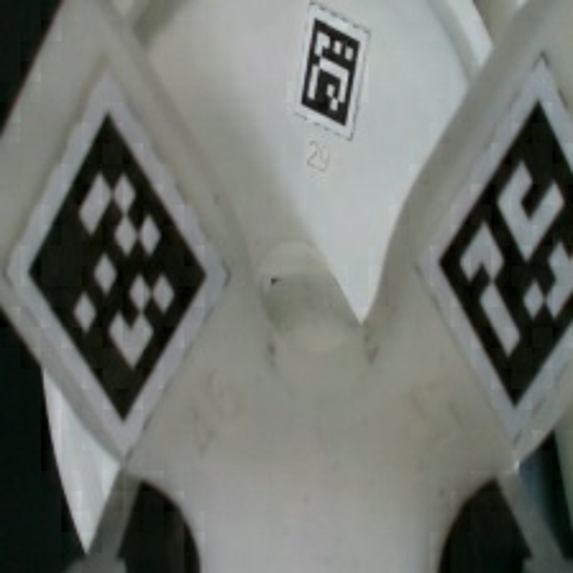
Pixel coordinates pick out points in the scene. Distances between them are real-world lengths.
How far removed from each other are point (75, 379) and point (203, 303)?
21 mm

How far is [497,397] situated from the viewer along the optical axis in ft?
0.22

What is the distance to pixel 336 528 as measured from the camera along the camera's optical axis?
0.236 ft

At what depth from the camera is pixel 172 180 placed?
0.06 meters

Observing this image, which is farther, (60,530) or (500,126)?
(60,530)

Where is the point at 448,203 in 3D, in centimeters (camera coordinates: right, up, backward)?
(2.3, 0.7, -6.0)

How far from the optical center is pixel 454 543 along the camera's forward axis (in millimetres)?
72

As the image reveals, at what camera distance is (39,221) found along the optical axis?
0.06 metres

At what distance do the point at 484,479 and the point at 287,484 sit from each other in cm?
3.4

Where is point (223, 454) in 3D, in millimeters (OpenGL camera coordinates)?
(-11, -16, -69)

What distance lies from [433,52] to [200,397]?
146 mm

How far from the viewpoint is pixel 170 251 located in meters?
0.06

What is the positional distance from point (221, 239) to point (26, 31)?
0.512ft

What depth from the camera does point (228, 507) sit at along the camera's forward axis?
7.1 centimetres

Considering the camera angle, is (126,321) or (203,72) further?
(203,72)

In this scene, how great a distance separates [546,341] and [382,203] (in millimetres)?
117

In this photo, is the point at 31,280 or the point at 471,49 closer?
the point at 31,280

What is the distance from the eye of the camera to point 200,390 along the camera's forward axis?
0.07 metres

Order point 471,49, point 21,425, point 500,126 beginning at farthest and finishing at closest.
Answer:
point 21,425
point 471,49
point 500,126

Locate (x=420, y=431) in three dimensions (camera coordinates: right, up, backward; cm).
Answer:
(2.2, -1.4, -6.8)

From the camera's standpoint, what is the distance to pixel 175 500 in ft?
0.23

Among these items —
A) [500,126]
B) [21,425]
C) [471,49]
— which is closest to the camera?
[500,126]
